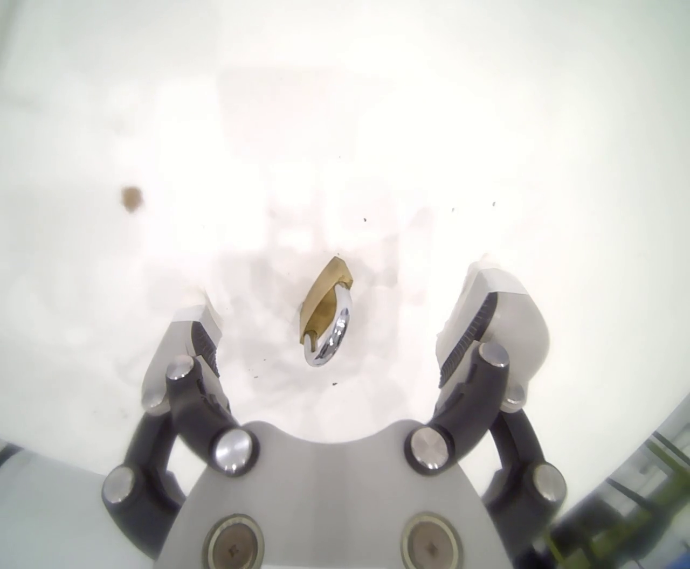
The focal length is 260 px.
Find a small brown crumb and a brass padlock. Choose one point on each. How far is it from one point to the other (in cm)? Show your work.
Small brown crumb: pixel (132, 198), depth ~ 13.4 cm
Brass padlock: pixel (326, 307), depth ~ 12.6 cm
Difference across the image ~ 11.7 cm
Depth difference = 13.4 - 12.6 = 0.8 cm
Total distance = sqrt(difference across the image**2 + depth difference**2) = sqrt(11.7**2 + 0.8**2) = 11.7 cm
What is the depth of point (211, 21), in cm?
11.1
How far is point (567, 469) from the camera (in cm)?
26.4
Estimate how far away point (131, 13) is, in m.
0.106
